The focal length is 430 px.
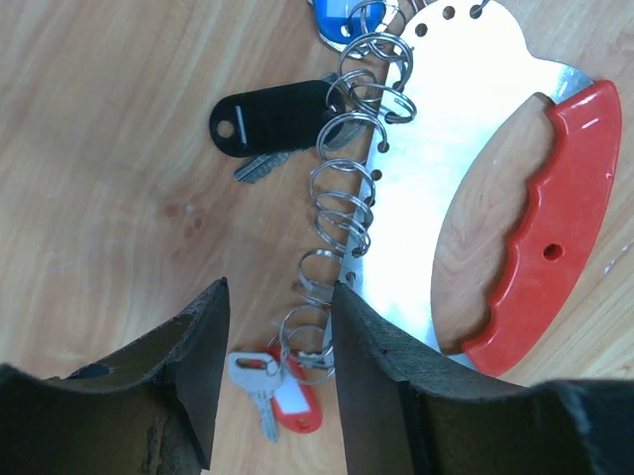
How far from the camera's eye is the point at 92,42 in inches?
5.64

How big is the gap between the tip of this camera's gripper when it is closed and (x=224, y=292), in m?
0.024

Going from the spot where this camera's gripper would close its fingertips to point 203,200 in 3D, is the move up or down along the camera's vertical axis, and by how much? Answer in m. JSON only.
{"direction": "up", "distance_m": 0.033}

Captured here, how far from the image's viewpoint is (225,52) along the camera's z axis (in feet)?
0.478

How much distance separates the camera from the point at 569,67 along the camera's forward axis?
14.8 centimetres

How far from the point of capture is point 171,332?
95 mm

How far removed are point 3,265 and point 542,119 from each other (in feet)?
0.721

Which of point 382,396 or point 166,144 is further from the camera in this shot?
point 166,144

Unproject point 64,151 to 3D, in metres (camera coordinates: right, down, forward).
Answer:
(-0.096, -0.033, 0.156)

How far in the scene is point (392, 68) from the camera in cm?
14.6

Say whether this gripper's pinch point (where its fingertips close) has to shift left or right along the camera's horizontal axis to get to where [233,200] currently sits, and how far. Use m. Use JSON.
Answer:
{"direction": "left", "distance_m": 0.019}

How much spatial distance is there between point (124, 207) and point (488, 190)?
0.458 ft

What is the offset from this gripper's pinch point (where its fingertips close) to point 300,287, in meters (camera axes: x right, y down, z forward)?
(0.006, 0.002, 0.028)

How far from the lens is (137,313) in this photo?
18.0 cm

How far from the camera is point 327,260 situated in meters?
0.173

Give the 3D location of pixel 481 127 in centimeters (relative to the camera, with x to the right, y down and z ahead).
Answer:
(5.7, -3.9, 15.5)

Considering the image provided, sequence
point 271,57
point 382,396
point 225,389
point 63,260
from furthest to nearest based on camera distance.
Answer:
point 225,389 → point 63,260 → point 271,57 → point 382,396

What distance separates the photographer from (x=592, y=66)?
0.489 feet

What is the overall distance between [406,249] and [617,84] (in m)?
0.089

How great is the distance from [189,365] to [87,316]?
0.419 ft

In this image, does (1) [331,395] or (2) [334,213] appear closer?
(2) [334,213]

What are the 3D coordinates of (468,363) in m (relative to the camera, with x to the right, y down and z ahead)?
(0.063, 0.053, 0.184)

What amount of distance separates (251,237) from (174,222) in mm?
31

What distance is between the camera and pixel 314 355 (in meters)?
0.187

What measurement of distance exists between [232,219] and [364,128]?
6.0 cm

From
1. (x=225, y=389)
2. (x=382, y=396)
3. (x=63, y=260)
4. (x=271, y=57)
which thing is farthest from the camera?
(x=225, y=389)

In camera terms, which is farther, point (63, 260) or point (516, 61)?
point (63, 260)
